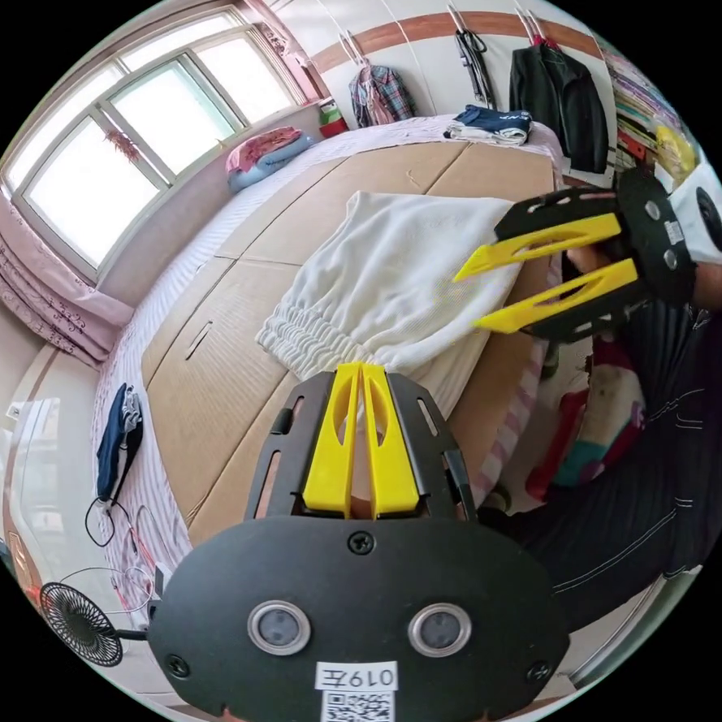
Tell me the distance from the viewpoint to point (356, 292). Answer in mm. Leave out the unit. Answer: 350
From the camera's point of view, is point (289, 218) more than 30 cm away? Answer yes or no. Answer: yes
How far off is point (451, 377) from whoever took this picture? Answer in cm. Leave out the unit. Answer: 25.8
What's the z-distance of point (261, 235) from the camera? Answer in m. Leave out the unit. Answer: 0.771
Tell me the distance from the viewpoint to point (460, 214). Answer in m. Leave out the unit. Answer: 0.346
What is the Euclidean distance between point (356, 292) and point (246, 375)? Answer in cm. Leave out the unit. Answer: 27.3
